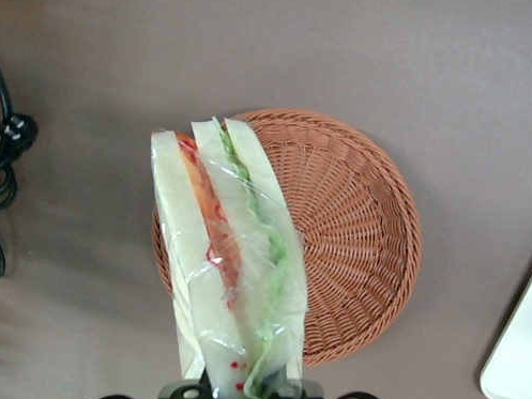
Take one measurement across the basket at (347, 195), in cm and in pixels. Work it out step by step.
Actual size: about 25.8 cm
Edges: (310, 113), (375, 338)
Size in pixels = sqrt((375 - 310)^2 + (338 - 113)^2) = 234 px
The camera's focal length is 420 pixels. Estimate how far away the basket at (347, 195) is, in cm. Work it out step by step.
Distance from the camera = focal length * actual size / size in pixels = 420 * 25.8 / 234 = 46.3 cm
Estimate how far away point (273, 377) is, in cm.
12.4
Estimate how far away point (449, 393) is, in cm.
54.6
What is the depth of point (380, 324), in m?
0.47
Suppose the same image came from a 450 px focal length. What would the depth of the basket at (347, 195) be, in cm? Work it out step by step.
Distance from the camera = focal length * actual size / size in pixels = 450 * 25.8 / 234 = 49.6 cm
